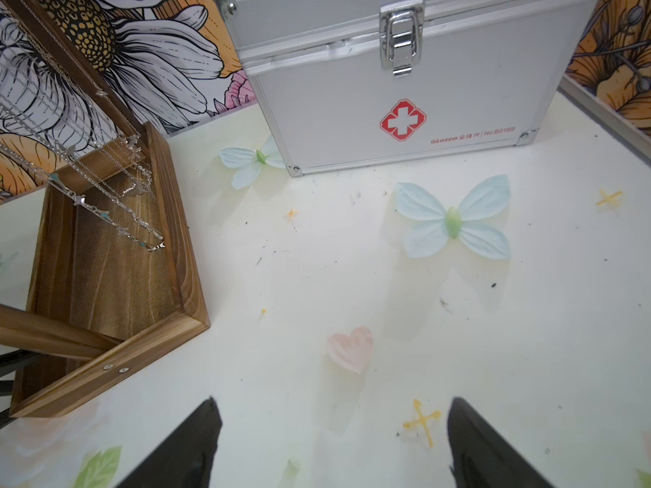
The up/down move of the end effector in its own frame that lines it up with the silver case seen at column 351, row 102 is 9.0 cm up.
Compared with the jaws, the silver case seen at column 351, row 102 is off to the right.
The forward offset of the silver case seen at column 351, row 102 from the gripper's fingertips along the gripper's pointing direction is 21.1 cm.
